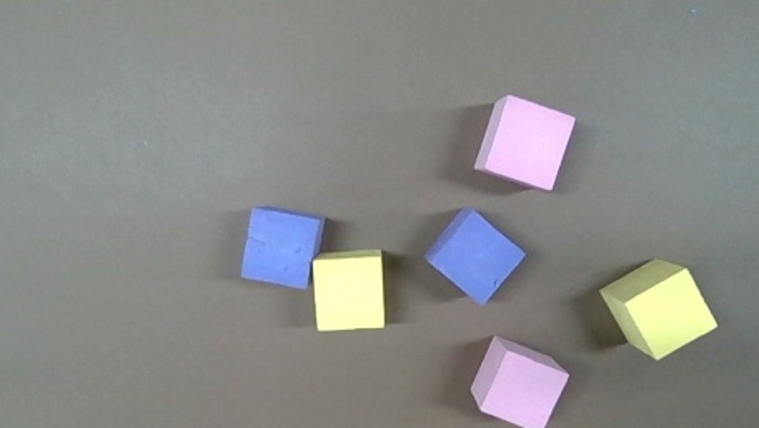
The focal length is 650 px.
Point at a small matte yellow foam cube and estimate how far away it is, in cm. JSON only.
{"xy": [656, 305], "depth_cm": 54.6}
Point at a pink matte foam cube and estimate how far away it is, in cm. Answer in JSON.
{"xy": [520, 382], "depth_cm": 56.4}
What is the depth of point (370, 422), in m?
0.640
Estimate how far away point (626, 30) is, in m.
0.575
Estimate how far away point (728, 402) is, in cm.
62.3
